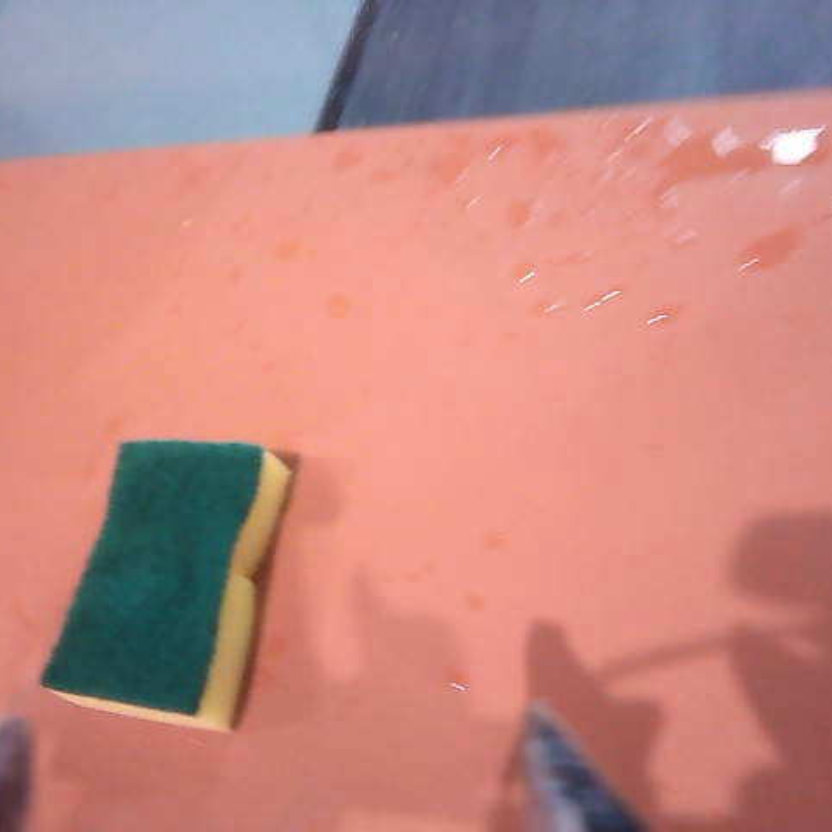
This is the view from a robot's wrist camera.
How wide is the sponge, so I know how far to open the claw?
About 6.9 centimeters.
What's the overall length of the sponge?
About 10.4 centimeters.
